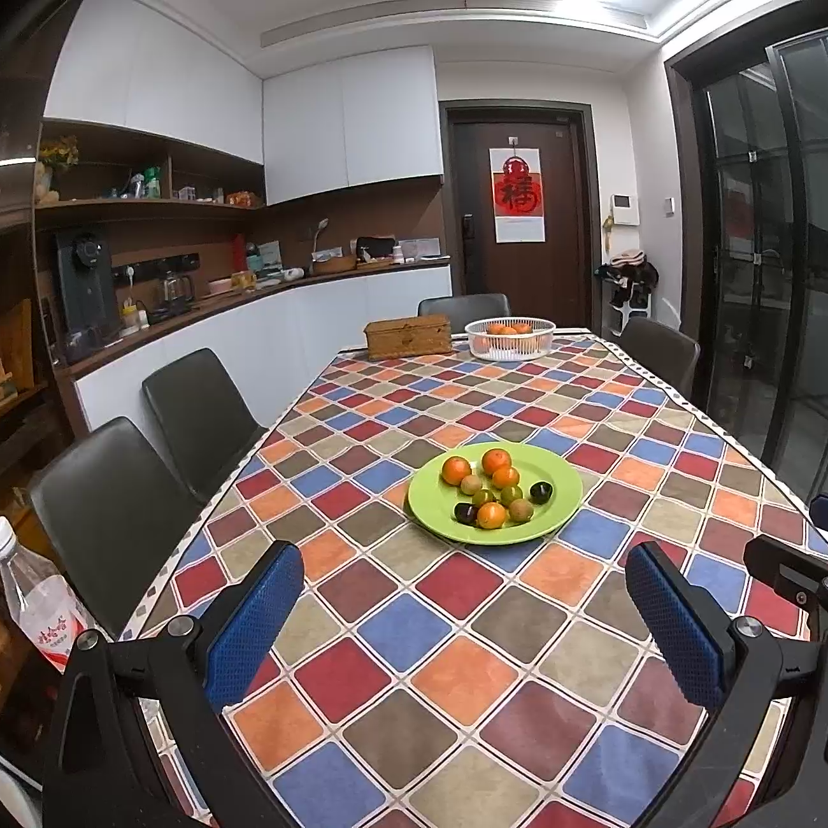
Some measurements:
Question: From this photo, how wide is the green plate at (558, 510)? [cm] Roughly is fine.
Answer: 22 centimeters

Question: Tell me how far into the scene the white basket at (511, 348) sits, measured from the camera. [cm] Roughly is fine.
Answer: 100 centimeters

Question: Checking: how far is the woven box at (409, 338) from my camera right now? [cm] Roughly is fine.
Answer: 109 centimeters

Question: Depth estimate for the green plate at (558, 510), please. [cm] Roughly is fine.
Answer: 43 centimeters

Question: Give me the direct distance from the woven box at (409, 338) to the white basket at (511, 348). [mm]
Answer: 297 millimeters

